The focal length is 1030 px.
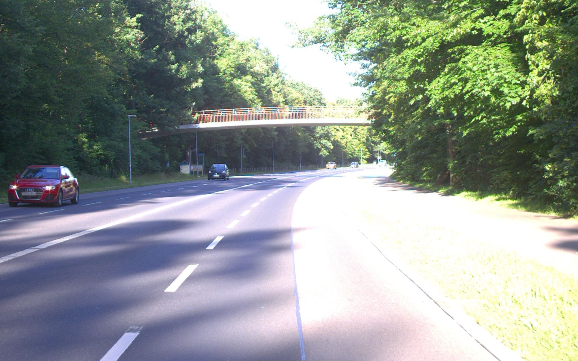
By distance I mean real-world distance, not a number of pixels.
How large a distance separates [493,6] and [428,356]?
26.5 m

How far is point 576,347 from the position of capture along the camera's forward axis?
8425 mm

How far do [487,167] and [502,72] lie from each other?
18443mm

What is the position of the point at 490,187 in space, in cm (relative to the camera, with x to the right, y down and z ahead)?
(890, 47, 4508)

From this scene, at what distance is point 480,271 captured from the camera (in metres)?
14.0

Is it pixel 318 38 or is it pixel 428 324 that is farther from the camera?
pixel 318 38

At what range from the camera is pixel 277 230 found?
76.0 ft

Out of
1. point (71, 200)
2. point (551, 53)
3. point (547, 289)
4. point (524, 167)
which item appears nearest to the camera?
point (547, 289)

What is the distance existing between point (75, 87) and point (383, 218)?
3441cm

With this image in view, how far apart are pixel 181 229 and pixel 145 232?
138 cm

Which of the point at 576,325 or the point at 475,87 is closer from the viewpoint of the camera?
the point at 576,325

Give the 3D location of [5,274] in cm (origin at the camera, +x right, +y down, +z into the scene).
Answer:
(-373, 129, 1367)

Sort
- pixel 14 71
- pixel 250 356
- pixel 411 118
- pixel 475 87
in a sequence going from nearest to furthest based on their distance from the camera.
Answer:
pixel 250 356 → pixel 475 87 → pixel 14 71 → pixel 411 118

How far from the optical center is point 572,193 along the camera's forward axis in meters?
25.5

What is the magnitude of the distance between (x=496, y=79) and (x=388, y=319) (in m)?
19.1

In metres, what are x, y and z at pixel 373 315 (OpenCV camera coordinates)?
(0.88, 1.40, 10.49)

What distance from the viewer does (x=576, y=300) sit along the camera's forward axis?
34.5 ft

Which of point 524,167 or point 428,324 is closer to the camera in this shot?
point 428,324

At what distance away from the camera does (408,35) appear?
35.7m

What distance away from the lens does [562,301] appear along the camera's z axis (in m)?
10.8

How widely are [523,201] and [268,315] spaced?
2607 centimetres

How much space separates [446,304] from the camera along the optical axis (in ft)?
37.8

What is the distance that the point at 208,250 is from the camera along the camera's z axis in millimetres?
17891
